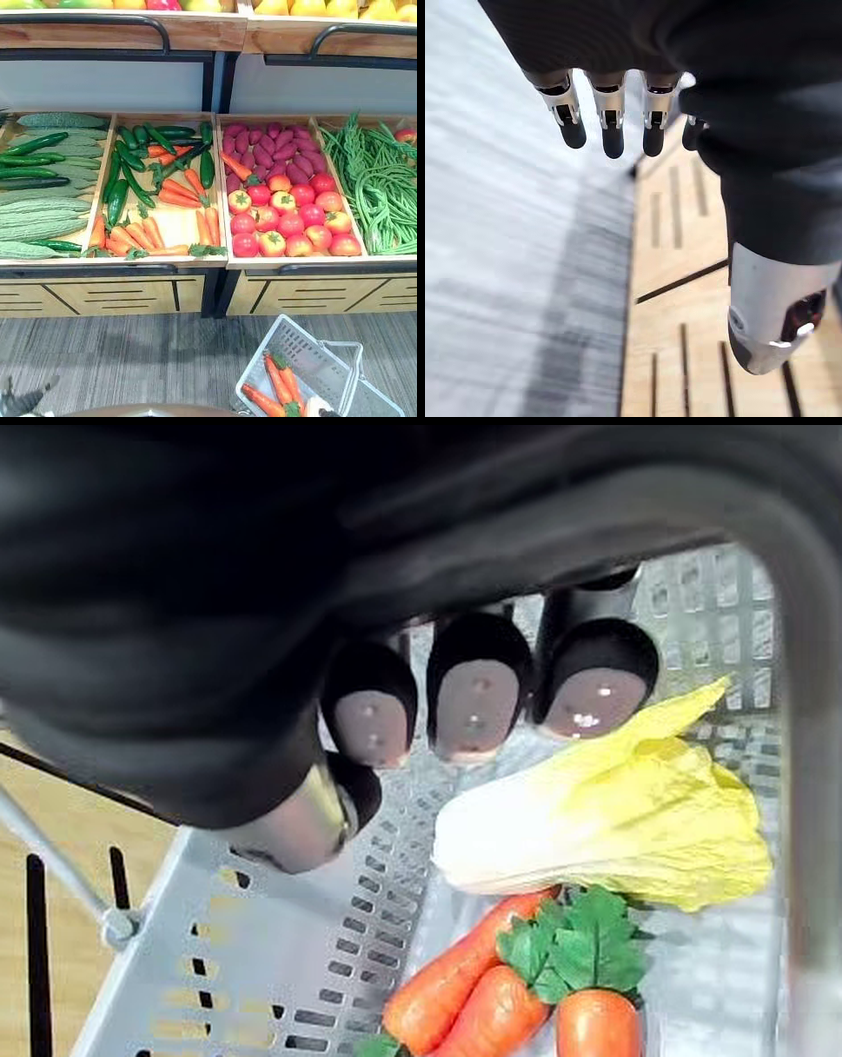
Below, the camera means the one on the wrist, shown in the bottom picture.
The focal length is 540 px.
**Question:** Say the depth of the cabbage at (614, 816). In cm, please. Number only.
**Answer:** 25.9

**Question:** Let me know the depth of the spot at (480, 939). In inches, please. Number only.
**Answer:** 11.6

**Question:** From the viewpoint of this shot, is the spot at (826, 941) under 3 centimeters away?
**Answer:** no

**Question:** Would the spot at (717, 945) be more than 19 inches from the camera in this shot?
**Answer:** no

